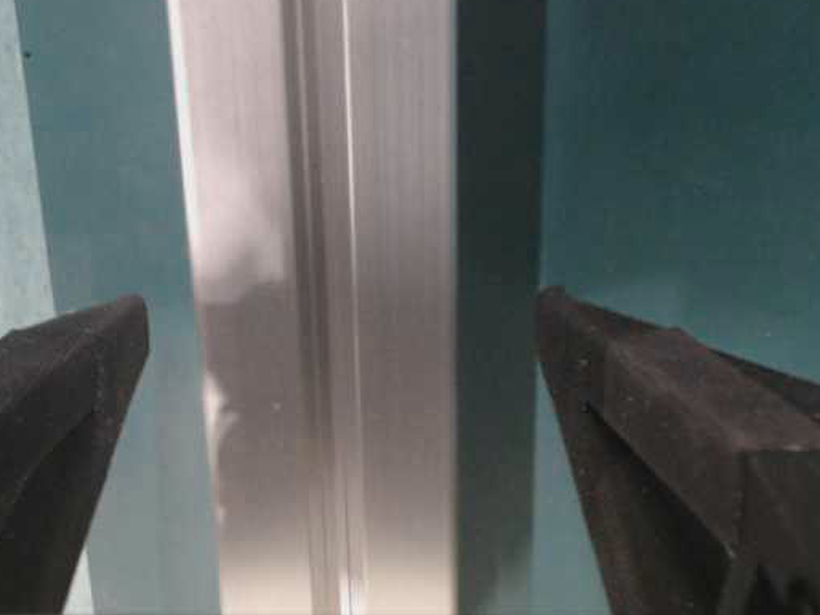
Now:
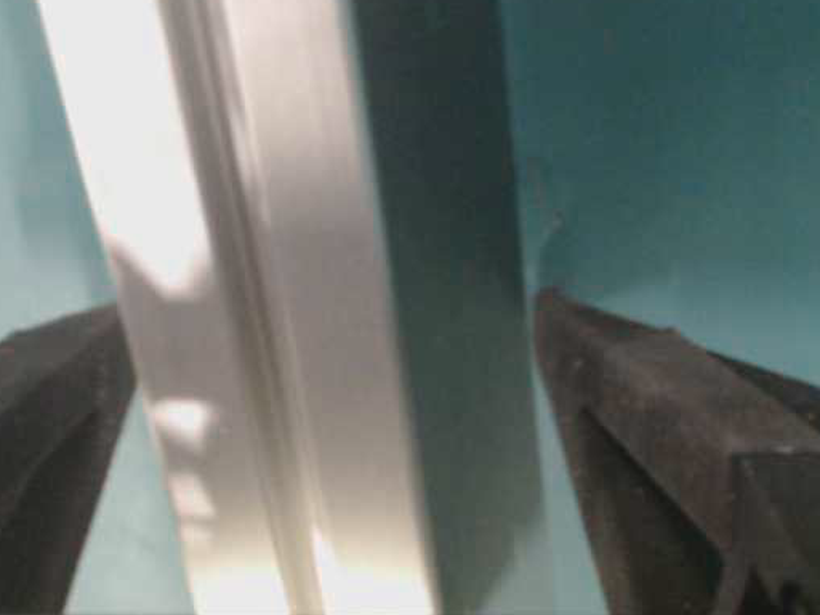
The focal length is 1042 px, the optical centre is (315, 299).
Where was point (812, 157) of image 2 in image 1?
[615, 232]
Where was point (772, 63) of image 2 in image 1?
[580, 139]
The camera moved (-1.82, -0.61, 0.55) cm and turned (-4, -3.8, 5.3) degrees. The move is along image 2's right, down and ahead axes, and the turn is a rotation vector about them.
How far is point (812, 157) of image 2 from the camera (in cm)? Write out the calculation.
In image 1: (615, 232)
Lens distortion: small
Without the rotation = (615, 232) rotated by (4, 3.8, -5.3) degrees = (683, 125)
Parallax in x = 683 - 812 = -129 px
Pixels from centre = 683 - 315 = 368 px
Depth = (focal length * move right - pixels from centre * move ahead) / parallax = (1042 * (-1.82) - 368 * 0.55) / (-129) = (-1896.44 - 202.4) / (-129) = -2098.84 / (-129) = 16.3 cm
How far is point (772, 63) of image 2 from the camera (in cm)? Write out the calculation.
In image 1: (580, 139)
Lens distortion: small
Without the rotation = (580, 139) rotated by (4, 3.8, -5.3) degrees = (639, 32)
Parallax in x = 639 - 772 = -133 px
Pixels from centre = 639 - 315 = 324 px
Depth = (focal length * move right - pixels from centre * move ahead) / parallax = (1042 * (-1.82) - 324 * 0.55) / (-133) = (-1896.44 - 178.2) / (-133) = -2074.64 / (-133) = 15.6 cm
